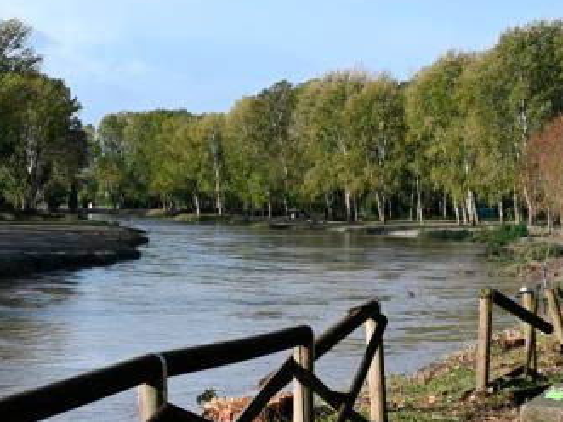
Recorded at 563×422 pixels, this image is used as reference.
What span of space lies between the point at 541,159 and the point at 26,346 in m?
51.0

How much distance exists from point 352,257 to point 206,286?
68.0 ft

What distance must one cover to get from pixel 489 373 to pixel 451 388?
2.38 ft

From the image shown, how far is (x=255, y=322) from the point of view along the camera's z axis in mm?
28714

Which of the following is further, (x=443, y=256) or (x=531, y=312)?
(x=443, y=256)

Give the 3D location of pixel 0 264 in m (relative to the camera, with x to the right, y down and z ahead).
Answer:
(-10.96, 2.10, 42.56)

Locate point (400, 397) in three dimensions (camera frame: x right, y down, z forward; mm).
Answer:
(1403, 2204, 13280)

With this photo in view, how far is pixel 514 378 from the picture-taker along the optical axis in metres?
13.3

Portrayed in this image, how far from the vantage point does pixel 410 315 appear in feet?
99.9

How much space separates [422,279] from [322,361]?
24.9m

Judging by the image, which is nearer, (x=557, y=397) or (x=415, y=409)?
(x=557, y=397)

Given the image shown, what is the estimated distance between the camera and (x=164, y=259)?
57.2 m

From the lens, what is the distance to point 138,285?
40.7 metres

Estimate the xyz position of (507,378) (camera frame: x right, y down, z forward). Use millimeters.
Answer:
(2651, 1965, 13245)

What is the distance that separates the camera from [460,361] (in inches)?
661

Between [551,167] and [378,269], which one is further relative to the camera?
[551,167]

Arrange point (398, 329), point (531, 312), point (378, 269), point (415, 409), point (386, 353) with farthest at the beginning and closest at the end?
point (378, 269), point (398, 329), point (386, 353), point (531, 312), point (415, 409)

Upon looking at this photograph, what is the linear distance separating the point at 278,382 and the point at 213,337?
1777cm

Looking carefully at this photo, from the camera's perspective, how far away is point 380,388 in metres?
10.0

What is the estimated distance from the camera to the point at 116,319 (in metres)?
29.2

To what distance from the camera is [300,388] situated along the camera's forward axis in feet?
26.4

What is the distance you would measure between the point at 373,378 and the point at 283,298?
85.2 feet

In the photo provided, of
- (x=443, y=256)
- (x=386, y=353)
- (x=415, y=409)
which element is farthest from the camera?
(x=443, y=256)
